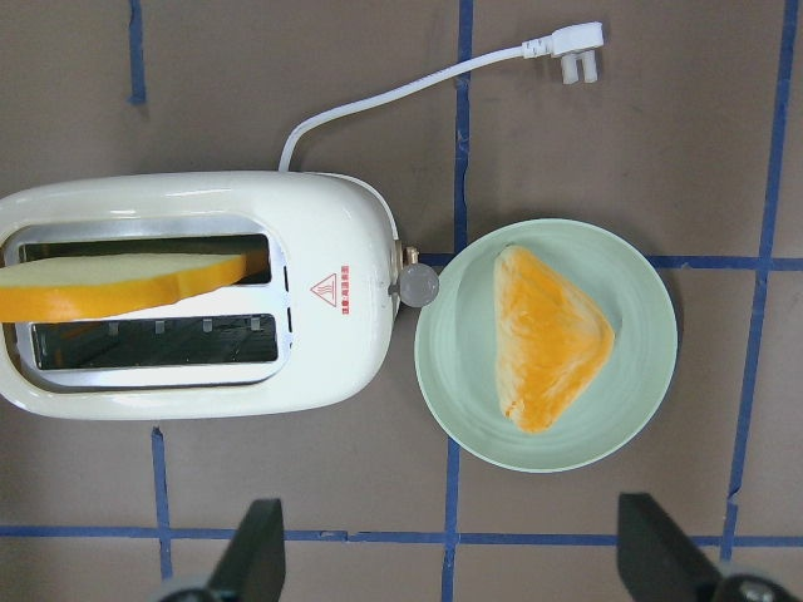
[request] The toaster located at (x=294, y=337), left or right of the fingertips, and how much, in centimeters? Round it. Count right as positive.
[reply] -7
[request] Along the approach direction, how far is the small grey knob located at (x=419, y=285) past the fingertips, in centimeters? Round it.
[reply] 16
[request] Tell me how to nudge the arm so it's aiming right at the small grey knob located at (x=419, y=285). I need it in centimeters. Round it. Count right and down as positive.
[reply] (0, -5)
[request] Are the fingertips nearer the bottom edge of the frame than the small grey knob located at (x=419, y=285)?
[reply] yes
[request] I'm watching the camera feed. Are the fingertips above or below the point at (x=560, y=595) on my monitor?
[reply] above
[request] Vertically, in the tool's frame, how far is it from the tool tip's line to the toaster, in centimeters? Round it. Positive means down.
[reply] -2
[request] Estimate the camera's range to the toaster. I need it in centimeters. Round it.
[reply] 30
